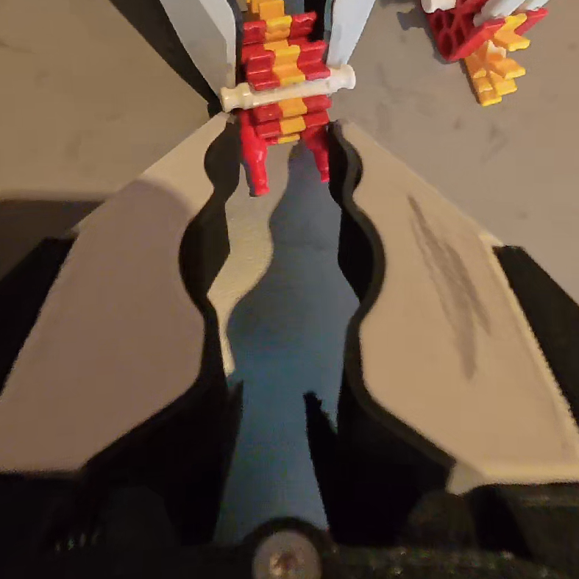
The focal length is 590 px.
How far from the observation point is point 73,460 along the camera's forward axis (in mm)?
68

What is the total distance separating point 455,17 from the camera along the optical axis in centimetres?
15.2

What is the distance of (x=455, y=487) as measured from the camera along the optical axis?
0.226 feet

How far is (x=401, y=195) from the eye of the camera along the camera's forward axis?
0.345 ft

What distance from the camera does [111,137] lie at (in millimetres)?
144

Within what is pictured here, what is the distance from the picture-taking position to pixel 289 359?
148 millimetres
